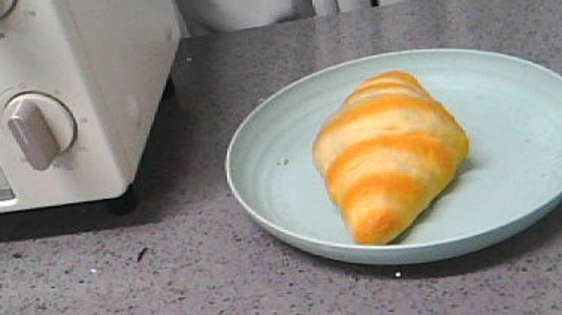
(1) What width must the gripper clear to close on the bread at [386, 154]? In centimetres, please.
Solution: ~7.6 cm
